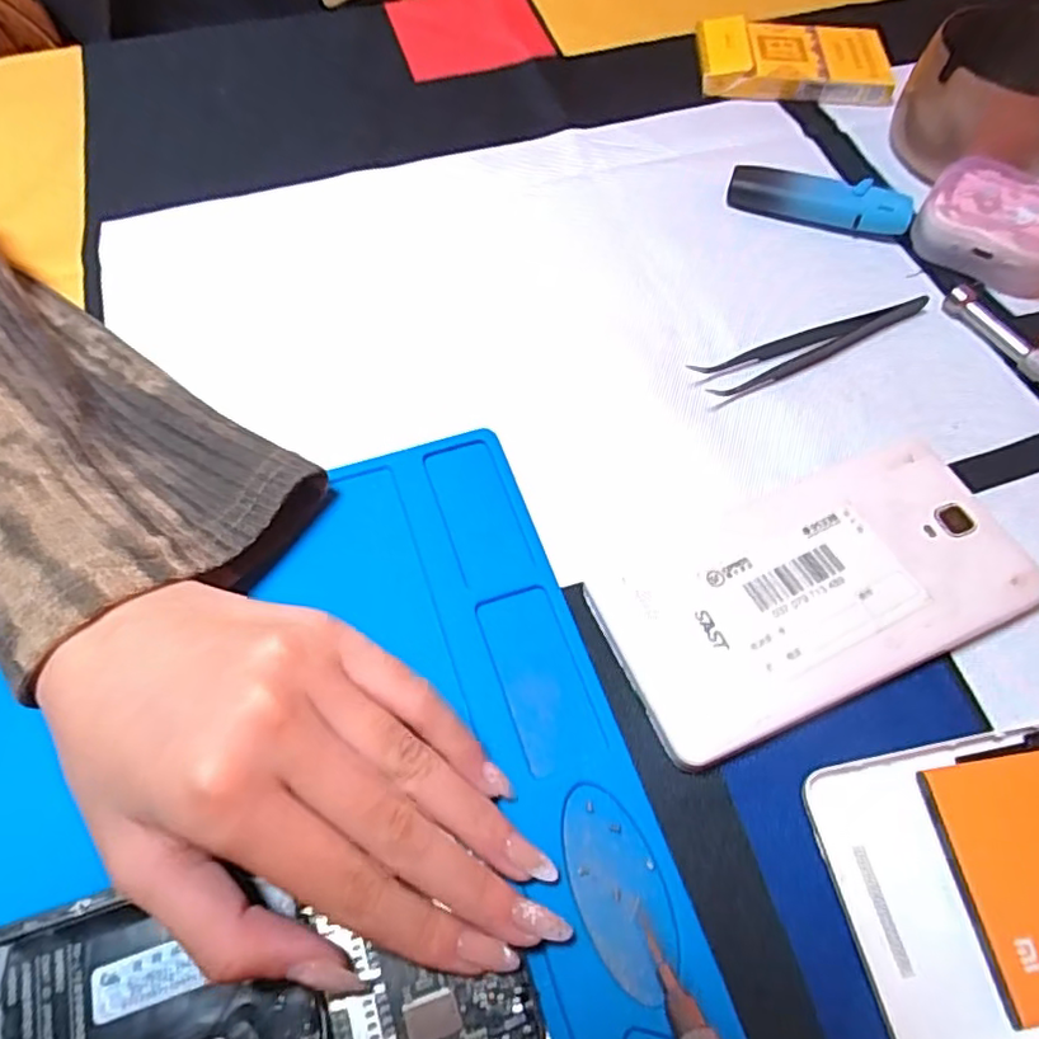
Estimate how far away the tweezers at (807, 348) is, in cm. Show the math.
Edge pixels: (692, 372), (929, 298)
Real size across the line of sight ≈ 10.3 cm
Size in pixels = √((929 - 692)² + (372 - 298)²) = 248 px
Focal length ≈ 730 px
Distance from the camera = focal length · real size / size in pixels = 730 · 10.3 / 248 = 30.3 cm
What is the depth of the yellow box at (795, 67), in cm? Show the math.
Edge pixels: (697, 56), (891, 66)
Real size across the line of sight ≈ 10.7 cm
Size in pixels = √((891 - 697)² + (66 - 56)²) = 194 px
Distance from the camera = focal length · real size / size in pixels = 730 · 10.7 / 194 = 40.3 cm
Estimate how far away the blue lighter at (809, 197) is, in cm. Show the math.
Edge pixels: (729, 184), (915, 215)
Real size across the line of sight ≈ 8.9 cm
Size in pixels = √((915 - 729)² + (215 - 184)²) = 189 px
Distance from the camera = focal length · real size / size in pixels = 730 · 8.9 / 189 = 34.4 cm
